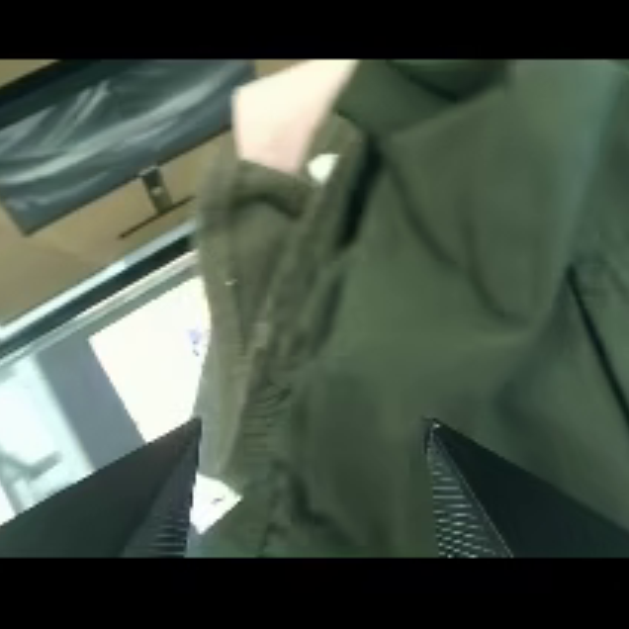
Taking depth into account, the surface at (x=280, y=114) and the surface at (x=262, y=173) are 5.8 cm apart.
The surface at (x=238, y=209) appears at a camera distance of 30.2 cm.
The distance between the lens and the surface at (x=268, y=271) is 30.5 cm.
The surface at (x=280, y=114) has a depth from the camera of 34.2 cm.
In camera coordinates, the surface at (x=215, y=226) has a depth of 30.1 cm.
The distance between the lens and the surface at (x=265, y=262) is 30.5 cm.
